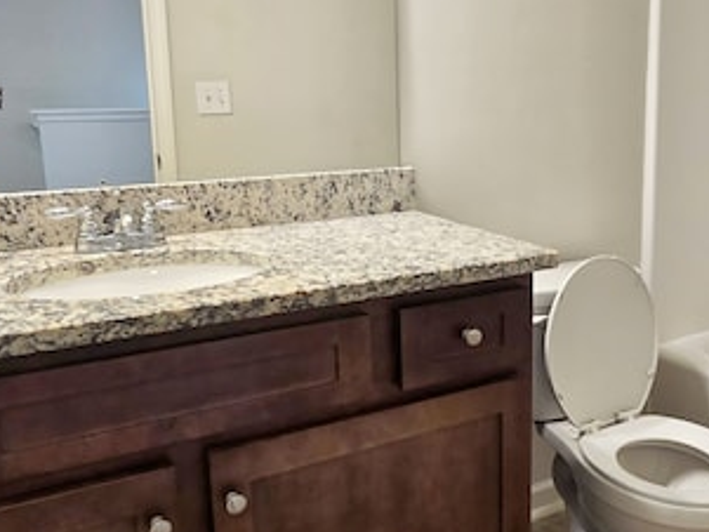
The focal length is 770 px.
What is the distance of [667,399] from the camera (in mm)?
2168

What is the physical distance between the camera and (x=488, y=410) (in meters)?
1.41

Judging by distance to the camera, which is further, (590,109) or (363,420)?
(590,109)

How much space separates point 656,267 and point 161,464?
5.08 ft

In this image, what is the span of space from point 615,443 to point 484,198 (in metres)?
0.68

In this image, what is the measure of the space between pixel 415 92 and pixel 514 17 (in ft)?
1.07

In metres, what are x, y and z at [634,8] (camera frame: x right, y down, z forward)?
(0.78, -0.71, 2.00)

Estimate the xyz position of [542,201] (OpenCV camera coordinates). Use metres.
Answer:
(0.51, -0.18, 2.02)

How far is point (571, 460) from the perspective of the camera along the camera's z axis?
172 cm

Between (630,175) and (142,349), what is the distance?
152cm

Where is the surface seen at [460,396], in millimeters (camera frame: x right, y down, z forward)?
(194, 232, 1376)

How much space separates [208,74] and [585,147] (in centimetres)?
101

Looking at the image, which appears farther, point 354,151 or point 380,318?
point 354,151

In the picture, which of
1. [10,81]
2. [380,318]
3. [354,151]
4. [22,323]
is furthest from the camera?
[354,151]

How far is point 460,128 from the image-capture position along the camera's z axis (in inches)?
74.8

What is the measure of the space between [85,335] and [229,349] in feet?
0.66

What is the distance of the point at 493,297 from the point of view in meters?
1.37

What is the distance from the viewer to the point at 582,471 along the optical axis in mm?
1666

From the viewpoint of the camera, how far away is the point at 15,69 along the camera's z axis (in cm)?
153

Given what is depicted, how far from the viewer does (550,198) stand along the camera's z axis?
203 centimetres

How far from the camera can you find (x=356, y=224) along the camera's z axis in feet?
5.65

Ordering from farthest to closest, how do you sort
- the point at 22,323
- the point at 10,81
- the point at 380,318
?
the point at 10,81 > the point at 380,318 > the point at 22,323
